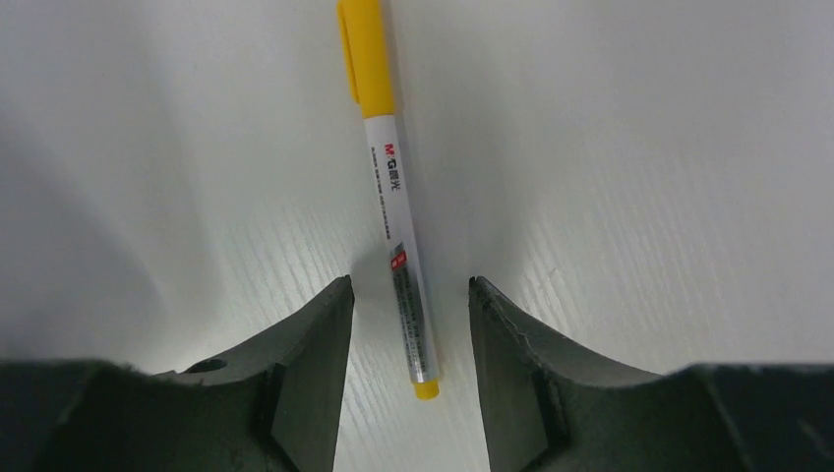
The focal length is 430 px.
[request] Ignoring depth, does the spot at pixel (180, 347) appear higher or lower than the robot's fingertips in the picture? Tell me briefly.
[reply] The spot at pixel (180, 347) is lower in the picture.
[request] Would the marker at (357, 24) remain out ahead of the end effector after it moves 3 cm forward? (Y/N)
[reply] Y
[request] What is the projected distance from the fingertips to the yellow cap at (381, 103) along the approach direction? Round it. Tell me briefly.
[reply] About 4 cm.
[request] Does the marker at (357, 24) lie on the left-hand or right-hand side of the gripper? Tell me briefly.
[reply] left
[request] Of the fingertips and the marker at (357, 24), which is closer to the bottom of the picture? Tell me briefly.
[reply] The fingertips are nearer the bottom of the picture than the marker at (357, 24).
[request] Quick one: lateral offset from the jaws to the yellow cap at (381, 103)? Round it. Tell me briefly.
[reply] It's 1 cm to the left.
